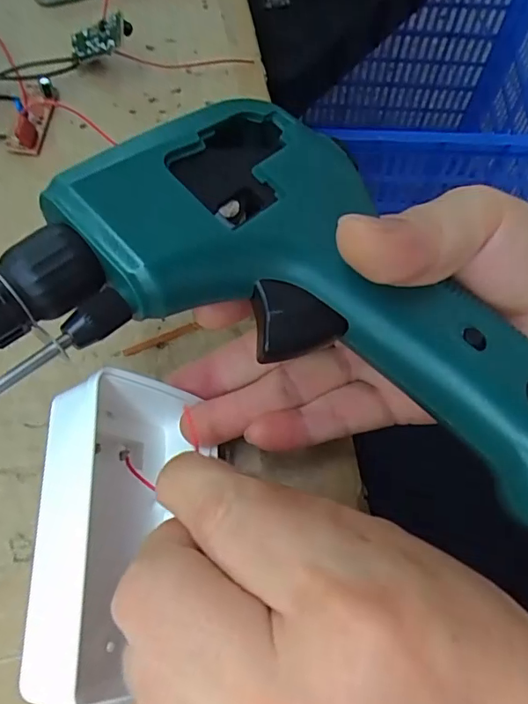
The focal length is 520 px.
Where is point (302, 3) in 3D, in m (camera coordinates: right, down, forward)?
(0.066, -0.602, 0.899)

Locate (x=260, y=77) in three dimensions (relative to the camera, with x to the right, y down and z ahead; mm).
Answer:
(-2, -150, 285)

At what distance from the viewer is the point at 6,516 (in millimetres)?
189

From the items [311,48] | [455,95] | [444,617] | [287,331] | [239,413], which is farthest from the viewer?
[455,95]

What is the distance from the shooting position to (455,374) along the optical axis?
0.153m

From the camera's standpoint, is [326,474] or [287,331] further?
[326,474]

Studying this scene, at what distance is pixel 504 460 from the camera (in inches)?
5.86

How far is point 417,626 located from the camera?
0.092 meters

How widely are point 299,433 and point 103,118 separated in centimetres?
20.1

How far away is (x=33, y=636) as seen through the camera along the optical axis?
13.2 centimetres

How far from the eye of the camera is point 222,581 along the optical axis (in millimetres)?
107

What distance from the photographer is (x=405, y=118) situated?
131.4cm

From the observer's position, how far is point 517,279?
159 millimetres

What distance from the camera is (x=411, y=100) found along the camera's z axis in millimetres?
1307

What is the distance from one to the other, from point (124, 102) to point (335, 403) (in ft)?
0.657

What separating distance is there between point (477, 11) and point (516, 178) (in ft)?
1.619

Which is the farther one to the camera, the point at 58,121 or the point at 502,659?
the point at 58,121

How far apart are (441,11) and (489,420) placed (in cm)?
120.7

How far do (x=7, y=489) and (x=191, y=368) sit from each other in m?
0.083

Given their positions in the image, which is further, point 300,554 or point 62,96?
point 62,96

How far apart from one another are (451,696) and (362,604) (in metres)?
0.023

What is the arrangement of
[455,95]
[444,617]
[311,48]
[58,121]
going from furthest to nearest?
[455,95], [311,48], [58,121], [444,617]

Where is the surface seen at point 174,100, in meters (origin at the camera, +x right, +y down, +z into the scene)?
(-0.047, -0.133, 0.274)
